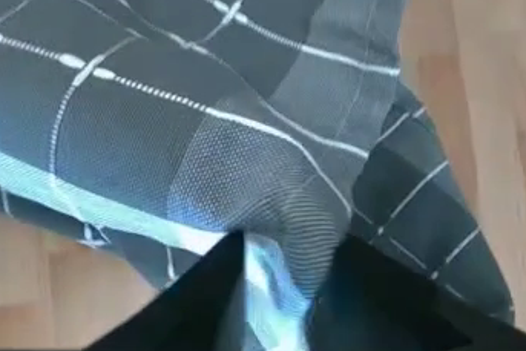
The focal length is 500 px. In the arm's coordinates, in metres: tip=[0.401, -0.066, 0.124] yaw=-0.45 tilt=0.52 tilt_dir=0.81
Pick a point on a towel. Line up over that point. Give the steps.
Towel: at (279, 256)
Going straight down, the gripper lands at: (290, 247)
Gap right in the picture ≈ -0.005 m
Gap up in the picture ≈ -0.001 m
Picture right, in the arm's axes = (cos(yaw), sin(yaw)) = (cos(-0.45), sin(-0.45)) = (0.900, -0.435)
Picture up, in the arm's axes = (-sin(yaw), cos(yaw)) = (0.435, 0.900)
Move = gap right × picture right + gap up × picture up = -0.005 × (0.900, -0.435) + (-0.001) × (0.435, 0.900) = (-0.005, 0.001) m
New position = tip + move = (0.401, -0.066) + (-0.005, 0.001) = (0.396, -0.065) m
Distance to move = √((-0.005)² + 0.001²) = 0.005 m
Lined up already (within 0.02 m)? 0.005 < 0.02, so yes
